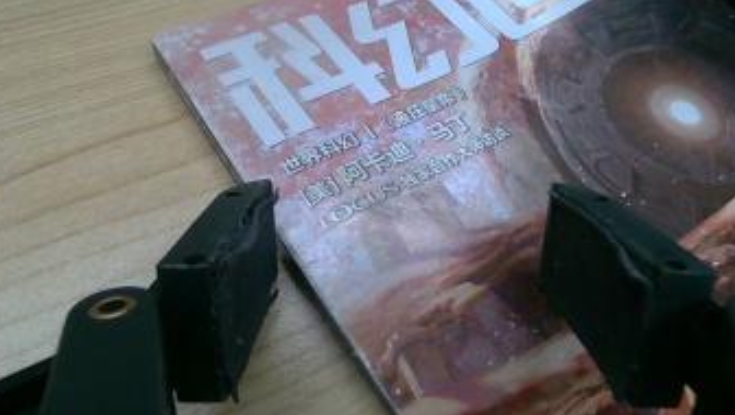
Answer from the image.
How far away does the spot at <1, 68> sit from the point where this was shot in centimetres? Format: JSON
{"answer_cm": 12.9}
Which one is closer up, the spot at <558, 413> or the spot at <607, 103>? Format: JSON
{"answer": "spot at <558, 413>"}
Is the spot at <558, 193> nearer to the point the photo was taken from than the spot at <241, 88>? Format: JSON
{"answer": true}
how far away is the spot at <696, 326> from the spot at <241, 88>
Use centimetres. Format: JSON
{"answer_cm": 11.5}
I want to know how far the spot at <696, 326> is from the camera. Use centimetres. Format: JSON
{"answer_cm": 6.6}
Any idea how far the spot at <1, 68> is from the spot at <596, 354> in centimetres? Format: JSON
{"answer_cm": 16.1}
